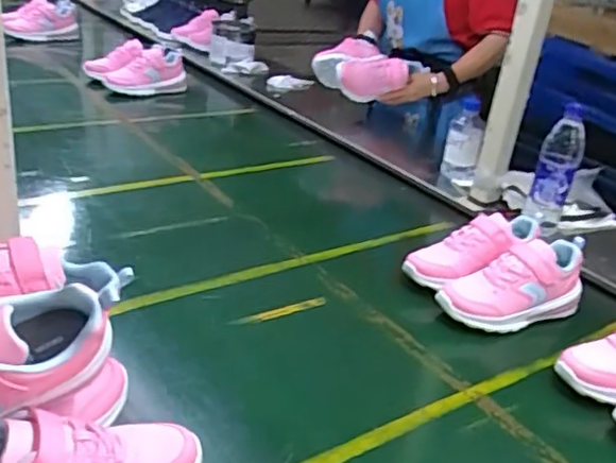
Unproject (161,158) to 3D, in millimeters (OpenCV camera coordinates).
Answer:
(-294, -147, 1327)

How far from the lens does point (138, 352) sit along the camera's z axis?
2.632 feet

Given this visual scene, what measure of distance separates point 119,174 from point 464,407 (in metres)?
0.810

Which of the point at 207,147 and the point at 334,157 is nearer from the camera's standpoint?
the point at 334,157

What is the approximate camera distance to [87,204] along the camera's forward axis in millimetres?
1167

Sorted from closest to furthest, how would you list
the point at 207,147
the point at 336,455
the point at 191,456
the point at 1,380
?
the point at 1,380, the point at 191,456, the point at 336,455, the point at 207,147

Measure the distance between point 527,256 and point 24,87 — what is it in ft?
4.914

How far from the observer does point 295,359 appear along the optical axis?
81.1 centimetres

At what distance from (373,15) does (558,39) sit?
97.5cm

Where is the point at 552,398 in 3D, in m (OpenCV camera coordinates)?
(0.309, 0.211, 0.830)

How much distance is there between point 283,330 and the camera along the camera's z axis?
880mm

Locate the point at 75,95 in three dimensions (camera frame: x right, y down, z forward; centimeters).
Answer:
(-65.1, -38.3, 184.8)

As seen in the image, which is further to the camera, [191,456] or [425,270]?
[425,270]

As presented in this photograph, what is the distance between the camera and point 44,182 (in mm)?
1227

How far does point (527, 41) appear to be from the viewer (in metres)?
1.187

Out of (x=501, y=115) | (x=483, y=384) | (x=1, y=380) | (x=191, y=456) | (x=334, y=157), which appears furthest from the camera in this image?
(x=334, y=157)

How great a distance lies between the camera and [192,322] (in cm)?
86.5

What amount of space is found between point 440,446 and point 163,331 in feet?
1.205

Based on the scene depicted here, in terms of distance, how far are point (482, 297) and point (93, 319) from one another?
0.592 m

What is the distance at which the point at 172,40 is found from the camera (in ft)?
7.598

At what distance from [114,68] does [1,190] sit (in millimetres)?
1210

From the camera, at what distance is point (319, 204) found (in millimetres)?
1571

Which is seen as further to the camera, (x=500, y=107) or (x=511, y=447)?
(x=500, y=107)
